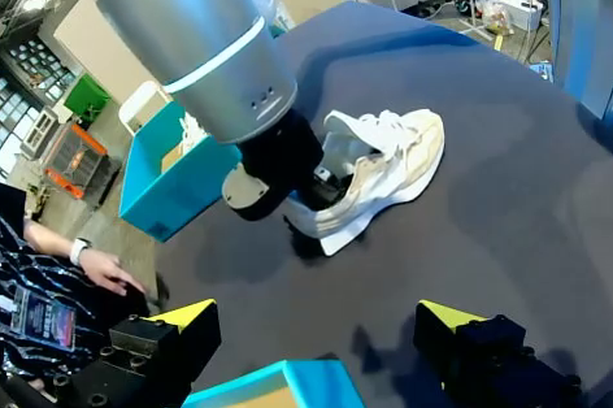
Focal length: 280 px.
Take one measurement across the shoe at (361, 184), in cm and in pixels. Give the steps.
Physical size: about 22.7 cm
Opposite edges: (327, 255), (395, 114)
Size in the image = sqrt((395 - 327)^2 + (255 - 114)^2) = 157 px
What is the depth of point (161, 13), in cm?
11.5
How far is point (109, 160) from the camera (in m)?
3.056
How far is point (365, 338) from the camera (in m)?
0.328
